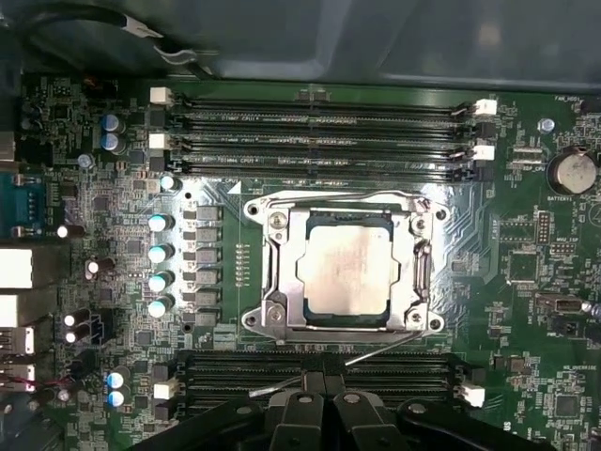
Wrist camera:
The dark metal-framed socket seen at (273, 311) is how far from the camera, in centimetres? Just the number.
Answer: 18.4
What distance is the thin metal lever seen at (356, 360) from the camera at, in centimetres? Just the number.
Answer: 19.1
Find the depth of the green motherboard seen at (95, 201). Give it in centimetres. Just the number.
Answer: 18.5
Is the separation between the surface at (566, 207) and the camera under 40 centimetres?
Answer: yes
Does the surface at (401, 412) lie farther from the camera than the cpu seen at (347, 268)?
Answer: no
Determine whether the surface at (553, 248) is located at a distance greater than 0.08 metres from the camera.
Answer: yes
